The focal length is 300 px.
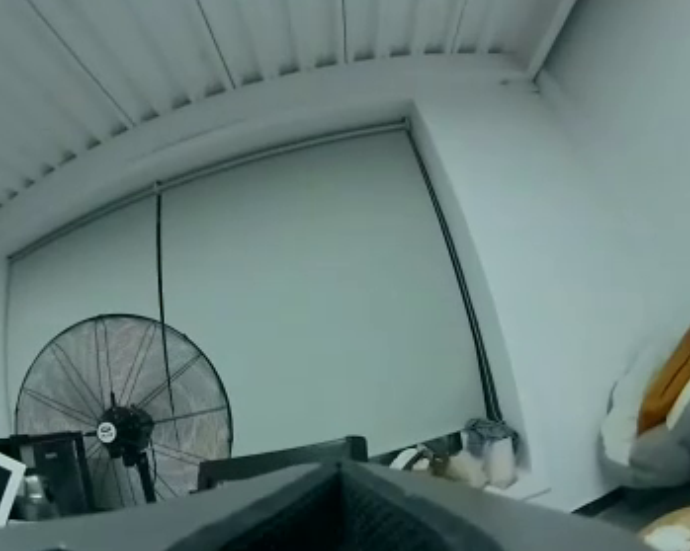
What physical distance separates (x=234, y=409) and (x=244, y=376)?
7.35 inches

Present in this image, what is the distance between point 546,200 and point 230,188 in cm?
184.9

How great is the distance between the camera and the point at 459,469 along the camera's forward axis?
3.565 feet

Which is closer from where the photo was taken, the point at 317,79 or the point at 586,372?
the point at 586,372

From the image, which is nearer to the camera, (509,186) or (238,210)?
(509,186)

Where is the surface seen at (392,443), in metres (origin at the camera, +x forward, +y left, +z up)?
(1.345, -0.244, -0.842)

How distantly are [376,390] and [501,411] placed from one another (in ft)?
2.196

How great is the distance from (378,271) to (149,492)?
4.678ft

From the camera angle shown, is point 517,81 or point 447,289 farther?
point 517,81

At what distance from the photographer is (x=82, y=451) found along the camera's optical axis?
3.262ft

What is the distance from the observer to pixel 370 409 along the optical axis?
1396mm

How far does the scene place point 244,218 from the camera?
5.666 feet

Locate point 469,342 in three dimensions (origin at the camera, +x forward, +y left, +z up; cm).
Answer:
(149.6, -66.8, -34.8)

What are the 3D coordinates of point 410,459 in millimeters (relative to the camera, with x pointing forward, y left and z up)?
(1222, -313, -857)

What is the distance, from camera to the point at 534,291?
1.320m

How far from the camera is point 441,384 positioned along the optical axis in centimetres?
143.5

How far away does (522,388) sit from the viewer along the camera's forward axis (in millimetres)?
1181

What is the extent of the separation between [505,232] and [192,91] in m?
1.970

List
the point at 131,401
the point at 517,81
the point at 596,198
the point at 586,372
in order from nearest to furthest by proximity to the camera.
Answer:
the point at 131,401
the point at 586,372
the point at 596,198
the point at 517,81

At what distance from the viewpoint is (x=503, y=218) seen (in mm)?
1448

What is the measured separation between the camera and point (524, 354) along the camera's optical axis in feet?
4.031

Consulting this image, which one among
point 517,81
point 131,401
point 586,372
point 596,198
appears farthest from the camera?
point 517,81

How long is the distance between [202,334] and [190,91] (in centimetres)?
147.8
